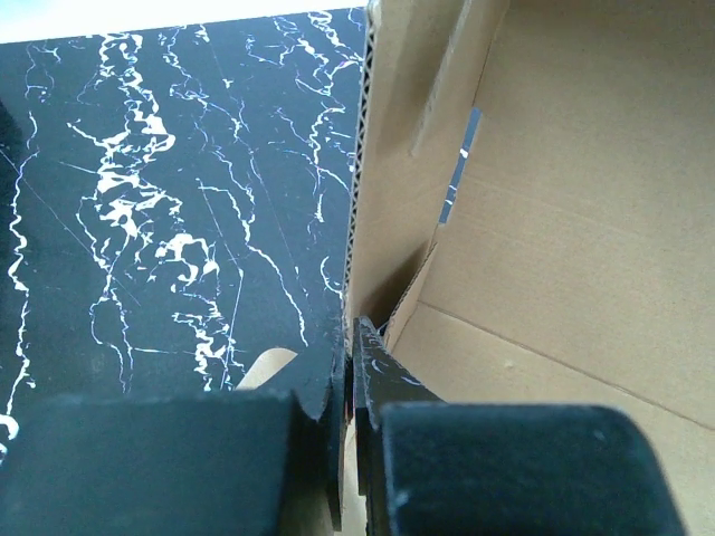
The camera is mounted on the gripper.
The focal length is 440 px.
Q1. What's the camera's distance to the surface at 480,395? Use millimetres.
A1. approx. 222 mm

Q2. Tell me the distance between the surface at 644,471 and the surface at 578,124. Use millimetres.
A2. approx. 160 mm

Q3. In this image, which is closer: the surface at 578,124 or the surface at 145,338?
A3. the surface at 578,124

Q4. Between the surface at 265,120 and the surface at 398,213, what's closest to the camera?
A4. the surface at 398,213

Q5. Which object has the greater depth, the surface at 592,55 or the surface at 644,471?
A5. the surface at 592,55

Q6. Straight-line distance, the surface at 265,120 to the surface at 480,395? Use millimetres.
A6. approx. 274 mm

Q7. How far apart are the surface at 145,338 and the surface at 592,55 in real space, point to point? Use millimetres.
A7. approx. 239 mm

